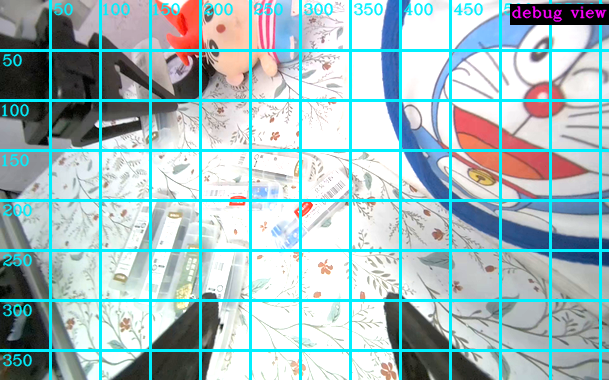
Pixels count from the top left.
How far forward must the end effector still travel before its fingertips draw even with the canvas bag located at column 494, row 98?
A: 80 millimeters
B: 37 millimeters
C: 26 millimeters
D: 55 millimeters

A

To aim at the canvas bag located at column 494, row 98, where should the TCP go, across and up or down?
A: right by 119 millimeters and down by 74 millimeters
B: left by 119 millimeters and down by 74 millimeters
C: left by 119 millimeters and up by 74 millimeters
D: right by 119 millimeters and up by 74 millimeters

D

